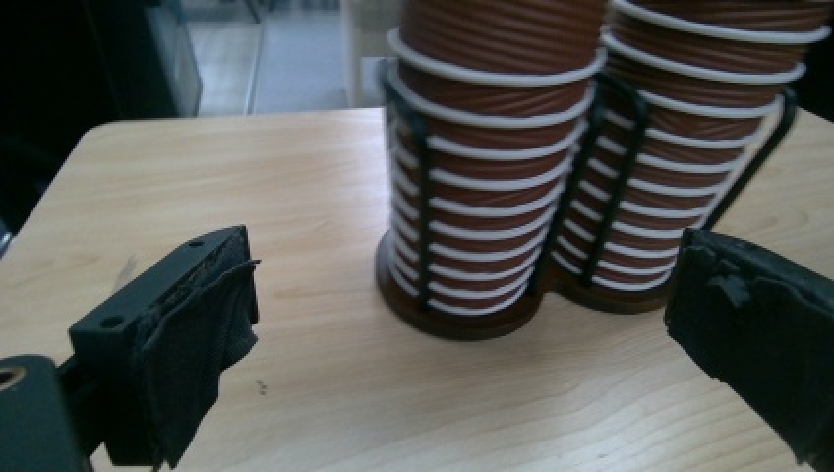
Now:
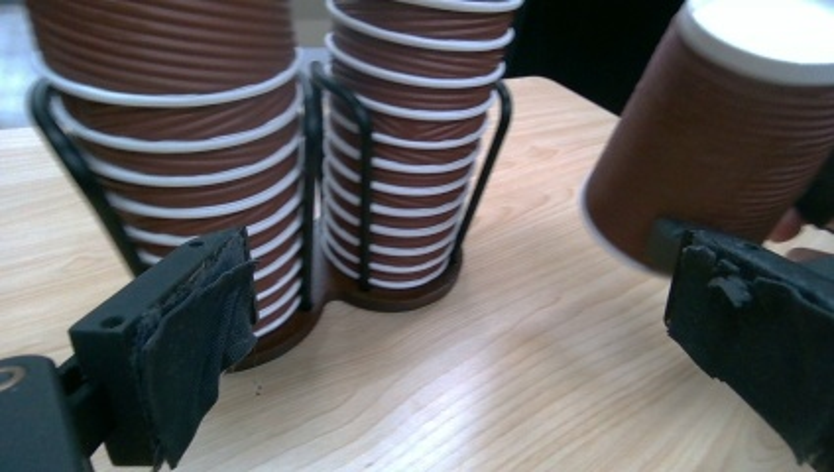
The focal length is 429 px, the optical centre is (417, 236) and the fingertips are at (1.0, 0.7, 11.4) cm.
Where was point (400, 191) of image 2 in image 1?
[654, 189]
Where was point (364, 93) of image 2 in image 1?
[649, 88]
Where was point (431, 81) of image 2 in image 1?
[726, 75]
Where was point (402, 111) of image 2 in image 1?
[684, 105]
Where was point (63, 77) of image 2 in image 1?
[423, 54]
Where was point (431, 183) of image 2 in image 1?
[687, 184]
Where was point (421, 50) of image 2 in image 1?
[728, 43]
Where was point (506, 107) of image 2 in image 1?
[789, 110]
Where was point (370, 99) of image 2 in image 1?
[653, 93]
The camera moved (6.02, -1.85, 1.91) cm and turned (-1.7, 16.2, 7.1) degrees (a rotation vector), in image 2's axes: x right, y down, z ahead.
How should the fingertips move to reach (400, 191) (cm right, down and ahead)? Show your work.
Match in image 1: (654, 189)
Lens distortion: small
With the camera's turn undone = (654, 189) rotated by (1.7, -16.2, -7.1) degrees = (507, 162)
Parallax in x = 507 - 400 = 107 px
Pixels from centre = 507 - 417 = 90 px
Depth = (focal length * move right - pixels from centre * move ahead) / parallax = (429 * 6.02 - 90 * 1.91) / 107 = (2582.58 - 171.9) / 107 = 2410.68 / 107 = 22.5 cm
Right of the camera = (x - centre x) * depth / focal length = (400 - 417) * 22.5 / 429 = -0.9 cm
Down from the camera = (y - centre y) * depth / focal length = (191 - 236) * 22.5 / 429 = -2.4 cm
From the fingertips = (right, down, depth) - fingertips = (-0.9, -2.4, 22.5) - (1.0, 0.7, 11.4) = (-1.9, -3.1, 11.1) cm
Would the fingertips close on that exact spot? no
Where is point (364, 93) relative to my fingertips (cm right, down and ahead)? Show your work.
Match in image 1: (649, 88)
Lens distortion: small
With the camera's turn undone = (649, 88) rotated by (1.7, -16.2, -7.1) degrees = (493, 70)
Parallax in x = 493 - 364 = 129 px
Pixels from centre = 493 - 417 = 76 px
Depth = (focal length * move right - pixels from centre * move ahead) / parallax = (429 * 6.02 - 76 * 1.91) / 129 = (2582.58 - 145.16) / 129 = 2437.42 / 129 = 18.9 cm
Right of the camera = (x - centre x) * depth / focal length = (364 - 417) * 18.9 / 429 = -2.3 cm
Down from the camera = (y - centre y) * depth / focal length = (93 - 236) * 18.9 / 429 = -6.3 cm
From the fingertips = (right, down, depth) - fingertips = (-2.3, -6.3, 18.9) - (1.0, 0.7, 11.4) = (-3.3, -7.0, 7.5) cm
Would the fingertips close on that exact spot? no
